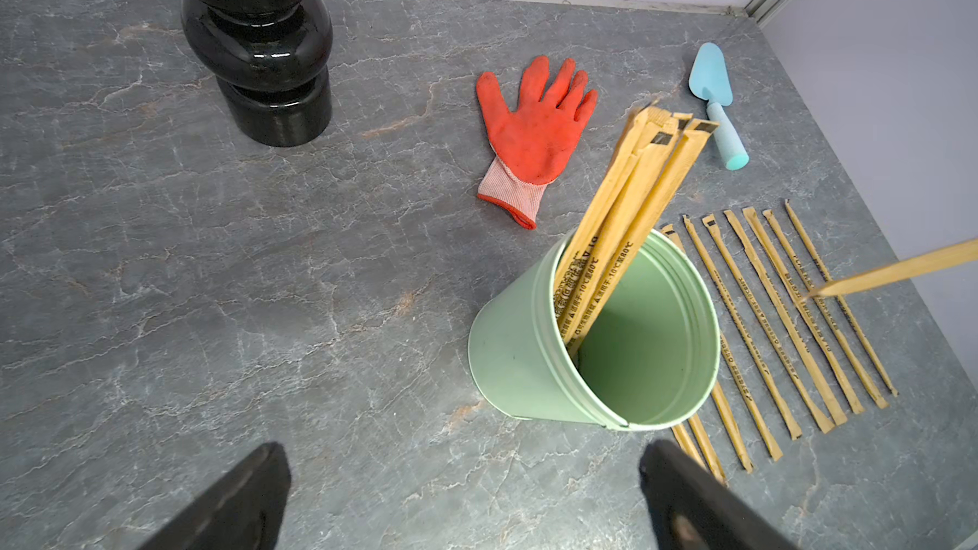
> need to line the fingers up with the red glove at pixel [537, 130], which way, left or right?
The red glove at pixel [537, 130]? right.
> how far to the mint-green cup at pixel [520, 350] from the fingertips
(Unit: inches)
About 5.0 in.
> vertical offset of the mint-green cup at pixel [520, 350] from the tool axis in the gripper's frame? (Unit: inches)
It's 2.3 in down.
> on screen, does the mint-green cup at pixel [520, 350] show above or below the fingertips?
In the image, the mint-green cup at pixel [520, 350] is above the fingertips.
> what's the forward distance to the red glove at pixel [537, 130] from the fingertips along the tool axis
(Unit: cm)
Something like 36.6 cm.
